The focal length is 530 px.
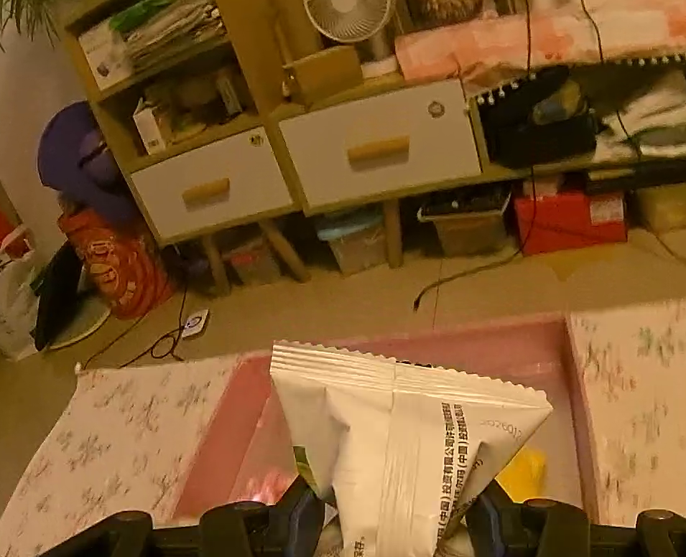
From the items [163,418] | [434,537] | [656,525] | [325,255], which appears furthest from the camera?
[325,255]

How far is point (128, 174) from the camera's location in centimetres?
116.6

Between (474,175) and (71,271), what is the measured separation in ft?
4.090

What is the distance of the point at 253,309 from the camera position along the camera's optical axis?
1253mm

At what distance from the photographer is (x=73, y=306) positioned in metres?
1.673

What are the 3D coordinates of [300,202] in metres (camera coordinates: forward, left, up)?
(1.124, 0.090, 0.163)

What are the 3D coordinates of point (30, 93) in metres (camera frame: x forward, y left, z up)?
(1.417, 0.992, 0.618)

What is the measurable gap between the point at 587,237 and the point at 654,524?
3.433 feet

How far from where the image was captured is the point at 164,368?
0.530 meters

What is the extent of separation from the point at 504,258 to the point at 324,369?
1.031 meters

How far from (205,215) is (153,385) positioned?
73.3cm

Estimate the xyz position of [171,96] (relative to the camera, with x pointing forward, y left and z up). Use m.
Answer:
(1.179, 0.410, 0.441)

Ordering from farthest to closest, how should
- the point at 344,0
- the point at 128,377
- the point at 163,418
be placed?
1. the point at 344,0
2. the point at 128,377
3. the point at 163,418

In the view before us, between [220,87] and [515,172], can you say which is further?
[220,87]

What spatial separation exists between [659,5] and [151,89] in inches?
43.44

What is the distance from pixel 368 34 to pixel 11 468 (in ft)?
4.195

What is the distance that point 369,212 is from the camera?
115.0 cm

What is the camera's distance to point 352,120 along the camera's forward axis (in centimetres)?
99.7

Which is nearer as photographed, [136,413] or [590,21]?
[136,413]

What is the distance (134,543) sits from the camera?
75 millimetres

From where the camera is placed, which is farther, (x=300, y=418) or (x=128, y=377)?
(x=128, y=377)

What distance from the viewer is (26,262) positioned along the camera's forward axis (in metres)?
1.486

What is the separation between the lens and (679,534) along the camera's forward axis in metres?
0.069
